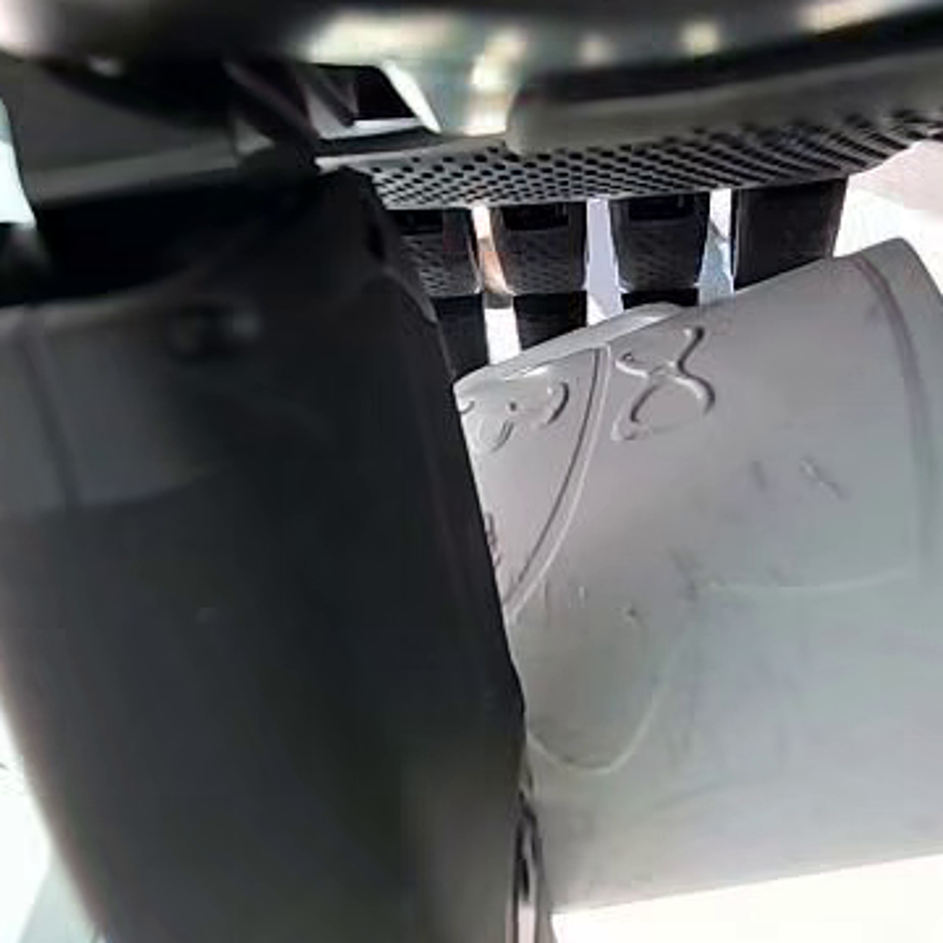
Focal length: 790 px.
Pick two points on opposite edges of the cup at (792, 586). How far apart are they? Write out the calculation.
True size ≈ 7.0 cm
Endpoints: (738, 294), (845, 866)
Size in the image = √((845 − 738)² + (866 − 294)²) = 582 px
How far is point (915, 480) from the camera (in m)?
0.09
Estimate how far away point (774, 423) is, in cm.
9.7
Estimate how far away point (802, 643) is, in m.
0.08
